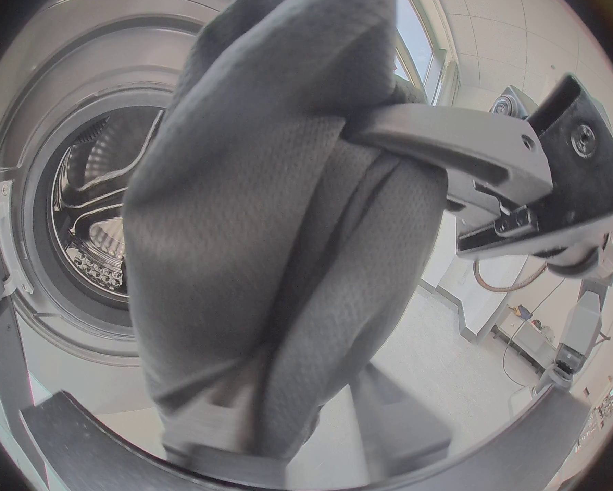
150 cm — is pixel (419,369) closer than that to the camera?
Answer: Yes.
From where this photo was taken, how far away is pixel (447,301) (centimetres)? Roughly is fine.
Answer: 192 cm.
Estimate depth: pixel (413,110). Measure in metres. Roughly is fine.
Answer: 0.04 m.
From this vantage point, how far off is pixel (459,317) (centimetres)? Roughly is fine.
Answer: 155 cm.
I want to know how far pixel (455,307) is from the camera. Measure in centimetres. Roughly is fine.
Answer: 183 cm.
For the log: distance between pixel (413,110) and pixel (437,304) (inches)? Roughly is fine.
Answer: 92 in.
